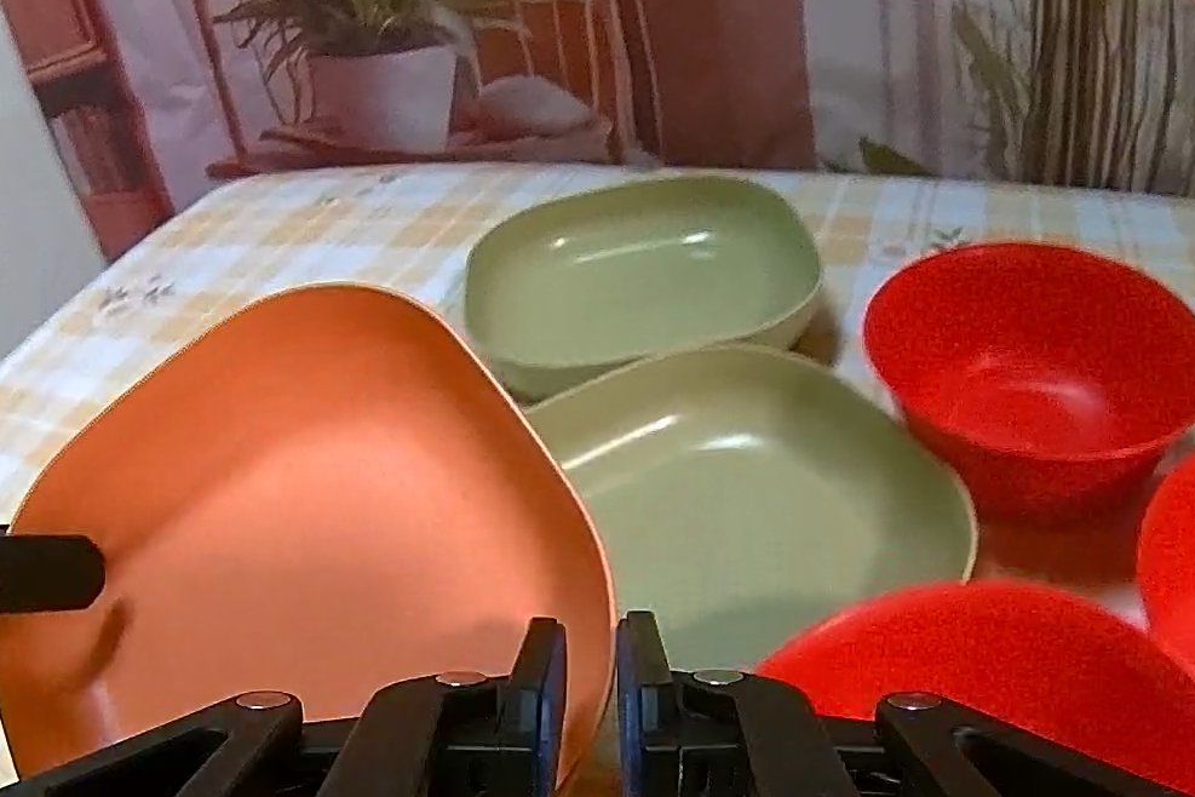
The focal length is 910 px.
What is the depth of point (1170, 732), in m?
0.155
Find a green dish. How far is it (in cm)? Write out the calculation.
Pixel: (585, 285)
Endpoints: (465, 314), (814, 242)
Size in pixels = √((814 - 465)² + (314 - 242)²) = 356 px
Actual size ≈ 15.5 cm
Depth = focal length × actual size / size in pixels = 910 × 15.5 / 356 = 39.6 cm
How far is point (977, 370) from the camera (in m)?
0.313
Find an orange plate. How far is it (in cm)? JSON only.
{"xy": [323, 509], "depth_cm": 20.4}
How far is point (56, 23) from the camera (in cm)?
78.0
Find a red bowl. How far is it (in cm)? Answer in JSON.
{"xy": [1043, 367], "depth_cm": 30.5}
